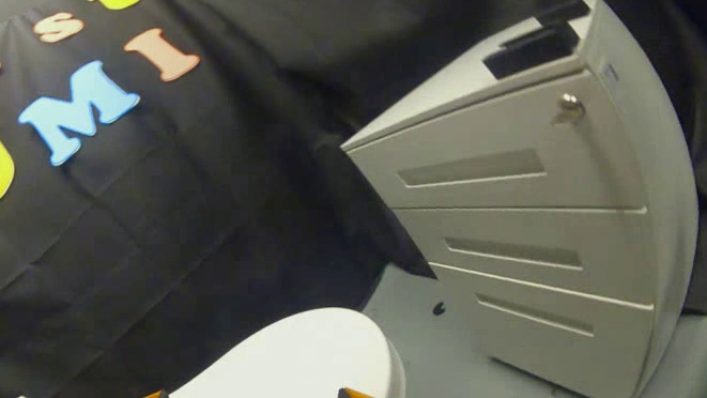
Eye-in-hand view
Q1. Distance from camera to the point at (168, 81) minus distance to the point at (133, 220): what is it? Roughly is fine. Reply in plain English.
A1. Around 15 cm deeper.

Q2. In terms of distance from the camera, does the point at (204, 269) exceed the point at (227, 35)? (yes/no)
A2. No

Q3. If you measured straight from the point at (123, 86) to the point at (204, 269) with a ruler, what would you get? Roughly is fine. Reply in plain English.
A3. Roughly 73 cm in a straight line.

